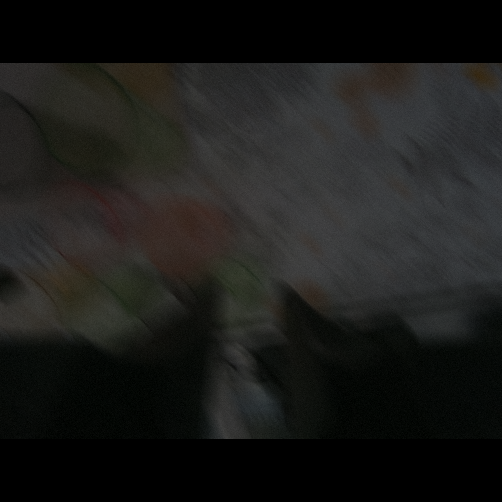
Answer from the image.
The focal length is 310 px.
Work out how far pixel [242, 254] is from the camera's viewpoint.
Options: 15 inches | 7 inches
15 inches
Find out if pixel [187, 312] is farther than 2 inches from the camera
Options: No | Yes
Yes
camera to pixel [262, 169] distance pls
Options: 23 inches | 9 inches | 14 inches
14 inches
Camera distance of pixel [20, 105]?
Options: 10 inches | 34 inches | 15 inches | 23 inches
10 inches
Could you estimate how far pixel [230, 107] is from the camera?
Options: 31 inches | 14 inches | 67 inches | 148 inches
14 inches
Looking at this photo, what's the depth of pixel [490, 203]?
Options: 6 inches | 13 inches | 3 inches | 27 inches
13 inches
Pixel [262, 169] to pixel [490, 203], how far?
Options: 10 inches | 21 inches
10 inches
